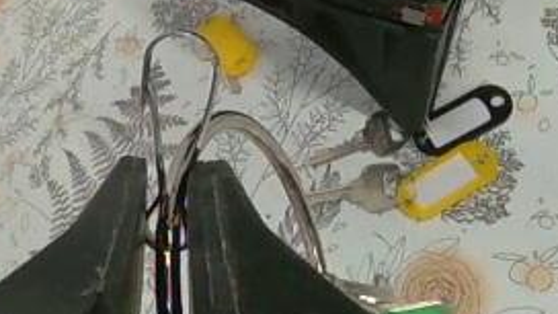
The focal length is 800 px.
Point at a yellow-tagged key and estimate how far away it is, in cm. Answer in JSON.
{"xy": [454, 177], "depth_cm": 36.5}
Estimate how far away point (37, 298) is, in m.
0.081
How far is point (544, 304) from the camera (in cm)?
32.7
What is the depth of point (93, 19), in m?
0.548
